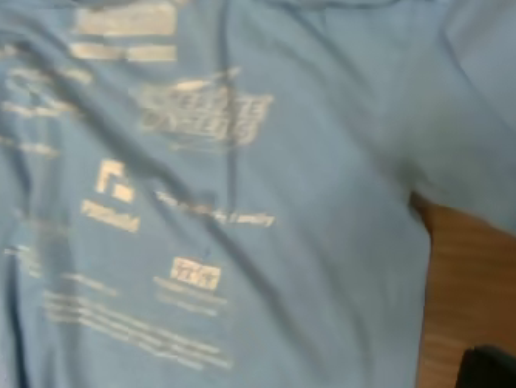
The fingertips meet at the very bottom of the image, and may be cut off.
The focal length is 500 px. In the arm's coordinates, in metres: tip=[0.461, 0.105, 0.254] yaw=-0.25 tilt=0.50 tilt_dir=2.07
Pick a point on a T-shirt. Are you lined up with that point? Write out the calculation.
T-shirt: pixel (201, 129)
Where the gripper would land: (360, 214)
Error right in the picture: about -0.117 m
Error up in the picture: about 0.059 m
Picture right, in the arm's axes = (cos(yaw), sin(yaw)) = (cos(-0.25), sin(-0.25)) = (0.969, -0.247)
Picture up, in the arm's axes = (-sin(yaw), cos(yaw)) = (0.247, 0.969)
Move = error right * picture right + error up * picture up = -0.117 * (0.969, -0.247) + 0.059 * (0.247, 0.969) = (-0.099, 0.086) m
New position = tip + move = (0.461, 0.105) + (-0.099, 0.086) = (0.362, 0.191) m
Distance to move = sqrt((-0.099)^2 + 0.086^2) = 0.131 m
Lined up (within 0.02 m)? 0.131 >= 0.02, so no
